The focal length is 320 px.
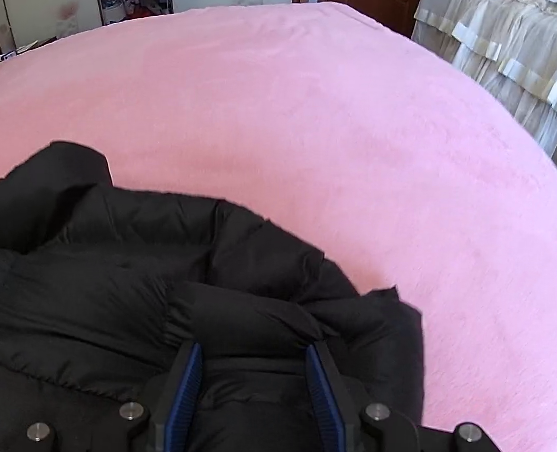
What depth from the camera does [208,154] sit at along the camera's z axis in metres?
0.260

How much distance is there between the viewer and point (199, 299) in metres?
0.123

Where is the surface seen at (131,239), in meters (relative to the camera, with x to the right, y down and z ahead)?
(-0.079, 0.006, 0.160)

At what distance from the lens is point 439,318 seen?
158 mm

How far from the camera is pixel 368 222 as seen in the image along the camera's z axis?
20.7cm

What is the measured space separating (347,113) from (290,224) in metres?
0.172

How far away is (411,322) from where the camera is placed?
12.5 cm

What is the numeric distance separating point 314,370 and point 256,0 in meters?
1.979

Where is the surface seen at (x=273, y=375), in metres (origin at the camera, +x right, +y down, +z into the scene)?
(-0.001, 0.057, 0.115)

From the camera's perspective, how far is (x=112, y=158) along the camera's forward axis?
0.264 m

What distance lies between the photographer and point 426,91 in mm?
376

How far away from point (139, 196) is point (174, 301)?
75 millimetres

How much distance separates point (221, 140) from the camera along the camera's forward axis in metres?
0.277

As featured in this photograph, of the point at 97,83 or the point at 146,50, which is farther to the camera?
the point at 146,50

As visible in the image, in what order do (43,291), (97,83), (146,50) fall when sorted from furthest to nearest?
(146,50) > (97,83) > (43,291)

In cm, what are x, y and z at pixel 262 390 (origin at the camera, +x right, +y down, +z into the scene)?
(-0.6, 6.1, 10.9)

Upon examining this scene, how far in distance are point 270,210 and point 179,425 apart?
0.516 ft

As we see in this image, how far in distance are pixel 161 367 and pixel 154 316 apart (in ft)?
0.076

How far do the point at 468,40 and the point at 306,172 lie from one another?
1.161 meters

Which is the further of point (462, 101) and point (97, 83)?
point (97, 83)

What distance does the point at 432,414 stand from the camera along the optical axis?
12.2cm

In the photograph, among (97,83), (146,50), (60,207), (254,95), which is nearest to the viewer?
(60,207)

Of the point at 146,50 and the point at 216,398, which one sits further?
the point at 146,50
